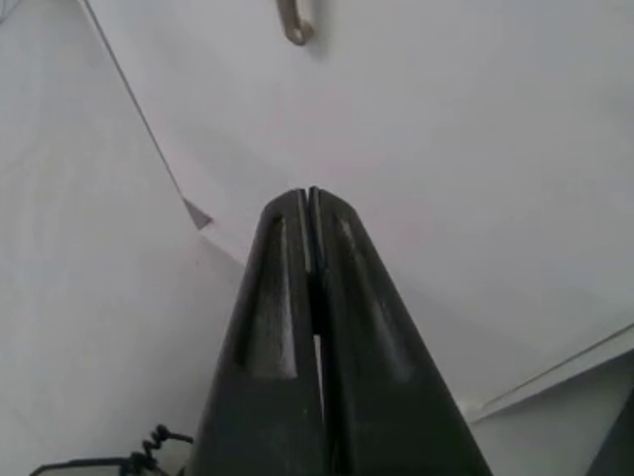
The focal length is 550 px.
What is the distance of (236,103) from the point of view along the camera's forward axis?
52.2 centimetres

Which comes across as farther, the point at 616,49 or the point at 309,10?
the point at 309,10

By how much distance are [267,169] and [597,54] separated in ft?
1.27

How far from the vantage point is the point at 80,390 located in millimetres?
969

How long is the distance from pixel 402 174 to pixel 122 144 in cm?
87.0

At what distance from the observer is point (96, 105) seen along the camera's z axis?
1.19m

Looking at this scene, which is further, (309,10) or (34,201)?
(34,201)

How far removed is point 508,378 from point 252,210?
0.37m

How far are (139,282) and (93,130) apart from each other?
0.37 metres

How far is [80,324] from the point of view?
1.01 meters

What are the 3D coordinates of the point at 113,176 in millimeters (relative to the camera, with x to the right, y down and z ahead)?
(-423, -129, 1122)

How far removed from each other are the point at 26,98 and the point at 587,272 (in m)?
1.23

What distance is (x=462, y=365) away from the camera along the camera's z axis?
2.189 feet

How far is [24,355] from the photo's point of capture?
1.00m

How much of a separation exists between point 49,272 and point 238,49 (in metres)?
0.80

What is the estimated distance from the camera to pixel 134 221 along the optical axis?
1081mm

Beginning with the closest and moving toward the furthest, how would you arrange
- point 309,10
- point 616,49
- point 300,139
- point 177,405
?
point 616,49, point 309,10, point 300,139, point 177,405

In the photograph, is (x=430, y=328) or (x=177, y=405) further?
(x=177, y=405)

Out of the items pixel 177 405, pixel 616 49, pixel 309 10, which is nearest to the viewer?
pixel 616 49

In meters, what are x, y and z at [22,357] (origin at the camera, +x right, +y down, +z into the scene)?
(-0.552, 0.223, 0.996)

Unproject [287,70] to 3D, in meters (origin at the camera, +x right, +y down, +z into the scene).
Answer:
(-0.024, -0.129, 0.424)

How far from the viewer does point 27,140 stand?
3.835 ft

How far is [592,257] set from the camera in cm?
36.9
